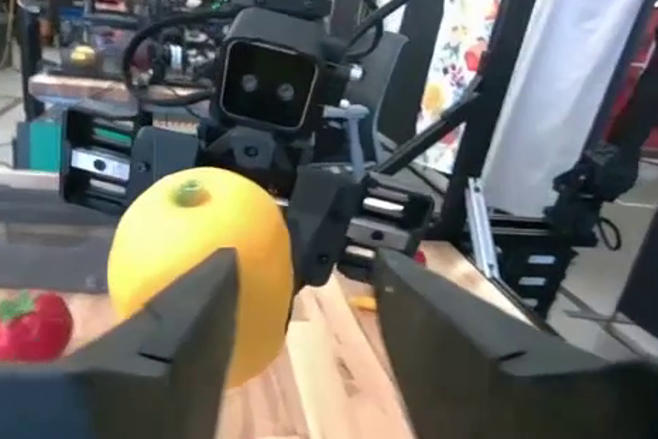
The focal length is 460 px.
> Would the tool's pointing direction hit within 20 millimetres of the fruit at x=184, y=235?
No
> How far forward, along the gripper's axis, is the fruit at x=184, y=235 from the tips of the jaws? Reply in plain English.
In the gripper's forward direction, the gap from the tips to the fruit at x=184, y=235 measures 0.011 metres.
